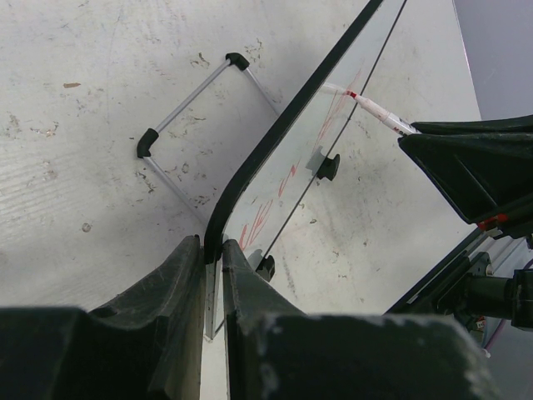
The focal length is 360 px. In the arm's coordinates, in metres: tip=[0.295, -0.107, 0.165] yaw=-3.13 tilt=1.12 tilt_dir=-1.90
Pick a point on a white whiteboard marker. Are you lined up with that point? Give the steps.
White whiteboard marker: pixel (384, 116)
Where the gripper would land if lowered vertically: (106, 247)
Offset right in the picture: about 0.172 m
Offset up in the picture: about 0.103 m
Picture right, in the arm's axes = (cos(yaw), sin(yaw)) = (cos(-3.13), sin(-3.13)) = (-1.000, -0.012)
Picture up, in the arm's axes = (-sin(yaw), cos(yaw)) = (0.012, -1.000)
Move = offset right * picture right + offset up * picture up = 0.172 * (-1.000, -0.012) + 0.103 * (0.012, -1.000) = (-0.171, -0.105) m
Goal = tip + move = (0.295, -0.107) + (-0.171, -0.105) = (0.124, -0.212) m
Distance to move = sqrt((-0.171)^2 + (-0.105)^2) = 0.201 m
Lined up (within 0.02 m)? 0.201 >= 0.02, so no
